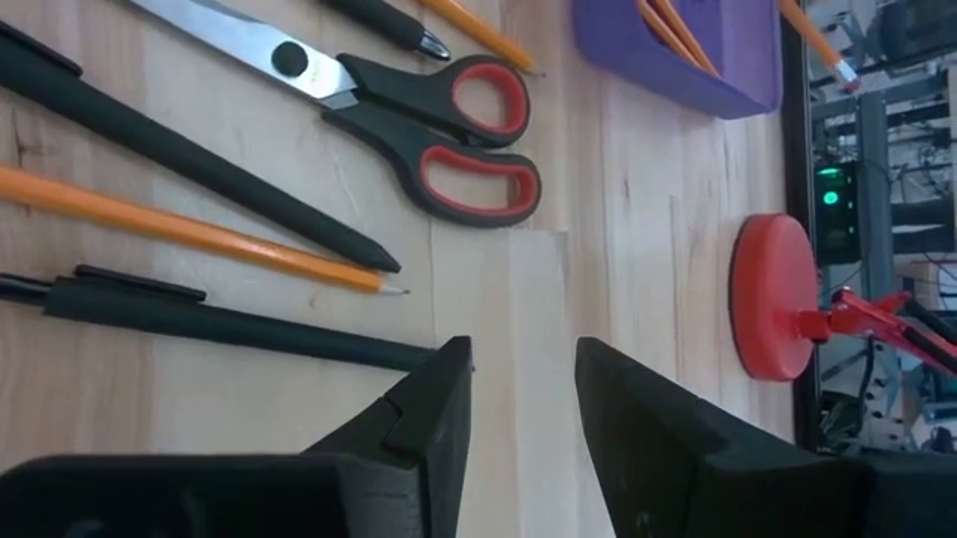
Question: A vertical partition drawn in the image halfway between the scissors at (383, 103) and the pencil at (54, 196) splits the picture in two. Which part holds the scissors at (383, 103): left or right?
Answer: right

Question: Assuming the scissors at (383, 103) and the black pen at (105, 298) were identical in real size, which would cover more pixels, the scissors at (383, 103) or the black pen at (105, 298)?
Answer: the black pen

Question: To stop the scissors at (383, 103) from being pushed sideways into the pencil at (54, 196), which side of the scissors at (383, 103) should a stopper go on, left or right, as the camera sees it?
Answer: left

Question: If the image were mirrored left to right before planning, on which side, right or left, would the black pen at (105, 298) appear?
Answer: right

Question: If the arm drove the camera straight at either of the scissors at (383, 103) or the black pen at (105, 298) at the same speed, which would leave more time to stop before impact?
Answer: the scissors

